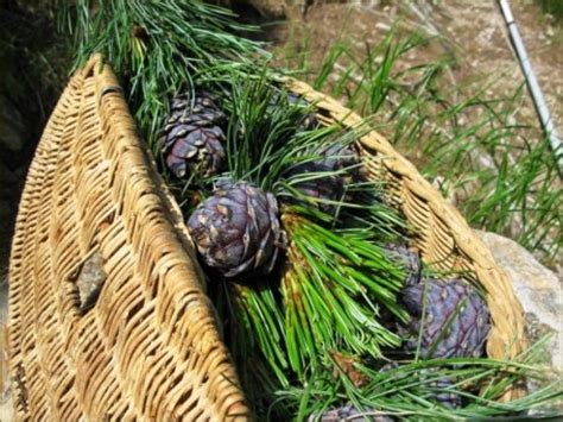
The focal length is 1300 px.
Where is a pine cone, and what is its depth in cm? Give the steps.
Location: (238, 230)
Edges: (191, 235), (278, 225)
Span in the image = √((278 − 191)² + (235 − 225)²) = 88 px
True span ≈ 5.8 cm
Distance = focal length × true span ÷ span in the image = 1300 × 5.8 ÷ 88 = 85.7 cm
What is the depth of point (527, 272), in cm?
110.7
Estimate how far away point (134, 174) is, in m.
0.820
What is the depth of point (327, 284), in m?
0.900
